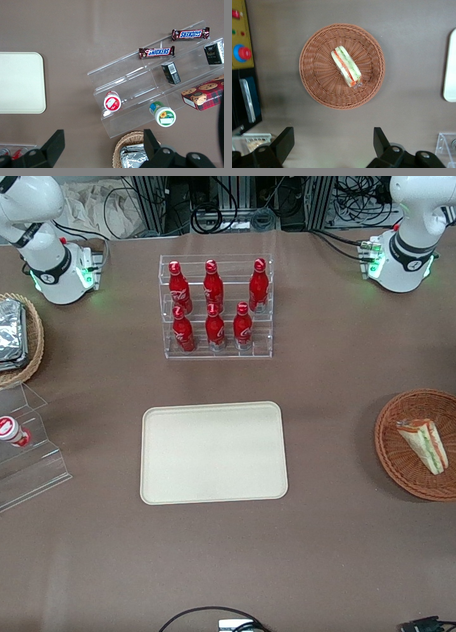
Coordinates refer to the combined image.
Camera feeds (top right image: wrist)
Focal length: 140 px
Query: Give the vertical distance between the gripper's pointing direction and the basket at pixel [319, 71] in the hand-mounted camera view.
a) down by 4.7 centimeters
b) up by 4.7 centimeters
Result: b)
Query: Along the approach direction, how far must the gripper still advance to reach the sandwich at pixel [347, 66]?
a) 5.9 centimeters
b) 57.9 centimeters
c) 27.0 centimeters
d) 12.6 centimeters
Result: c)
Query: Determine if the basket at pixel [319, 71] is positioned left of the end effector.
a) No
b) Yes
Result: b)
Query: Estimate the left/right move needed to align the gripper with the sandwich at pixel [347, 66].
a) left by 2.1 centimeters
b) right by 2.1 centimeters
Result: b)
